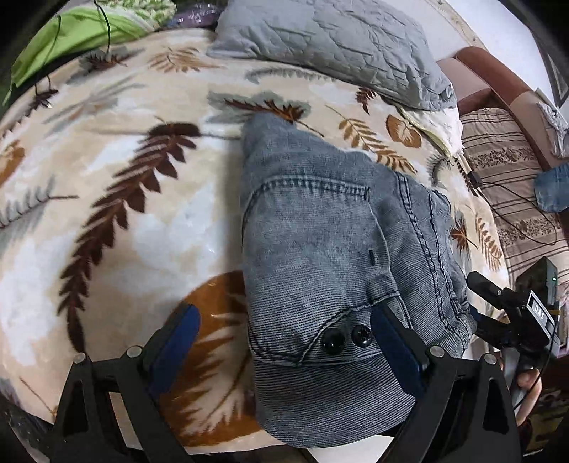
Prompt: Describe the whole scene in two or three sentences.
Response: A folded piece of dark grey denim clothing lies on a bed with a leaf-print sheet. A grey quilted pillow or cushion and some green fabric are at the far side. Black gripper fingers reach in from the bottom, and a hand holds another black gripper at the right.

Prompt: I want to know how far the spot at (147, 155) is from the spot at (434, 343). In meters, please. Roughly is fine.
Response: My estimate is 0.27 m.

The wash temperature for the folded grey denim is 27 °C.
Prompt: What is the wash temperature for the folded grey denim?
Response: The wash temperature for the folded grey denim is 27 °C.

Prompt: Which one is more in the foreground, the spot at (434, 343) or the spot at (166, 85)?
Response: Looks like the spot at (434, 343).

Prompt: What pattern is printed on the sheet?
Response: The sheet is printed with leaves and fern-like fronds.

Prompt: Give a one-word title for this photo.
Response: Laundry

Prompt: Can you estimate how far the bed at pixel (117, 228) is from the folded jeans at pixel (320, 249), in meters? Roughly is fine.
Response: That's roughly 0.14 m.

